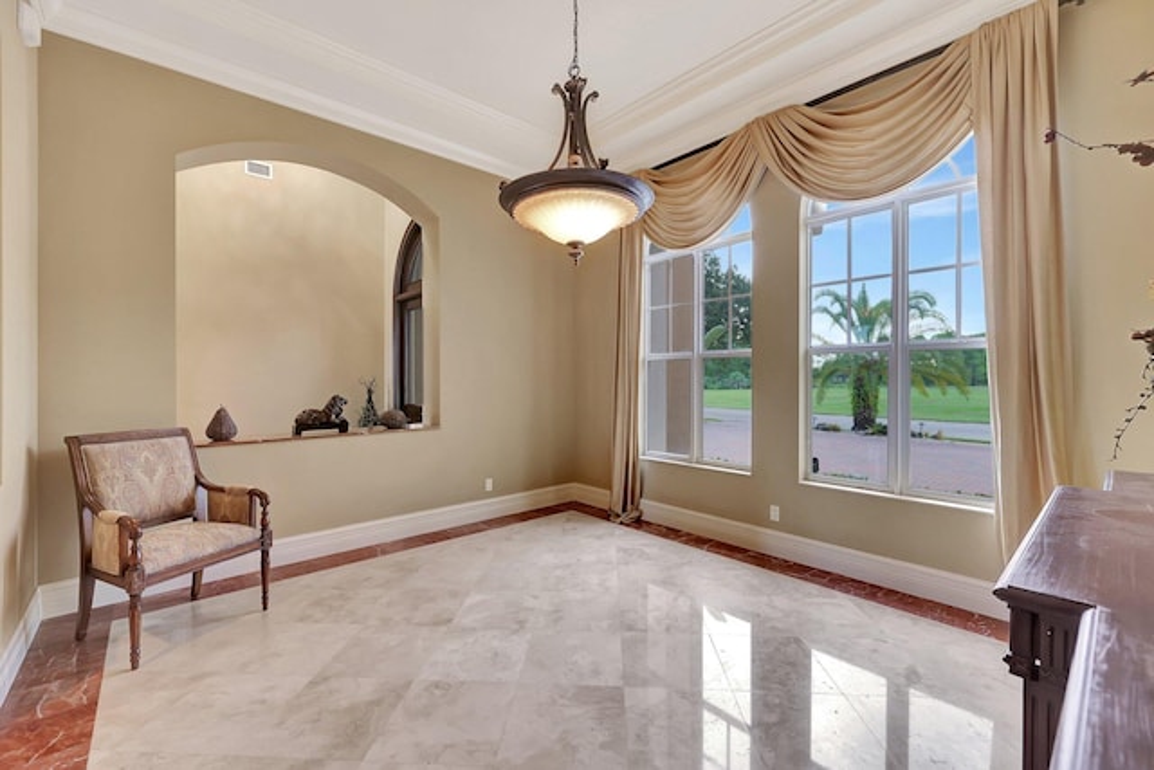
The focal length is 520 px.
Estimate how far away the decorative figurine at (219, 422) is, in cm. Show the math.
Edges: (221, 406), (221, 442)
Actual size ~ 25.9 cm
Size in the image = 442 - 406 = 36 px
Distance from the camera = focal length * actual size / size in the image = 520 * 25.9 / 36 = 374.1 cm
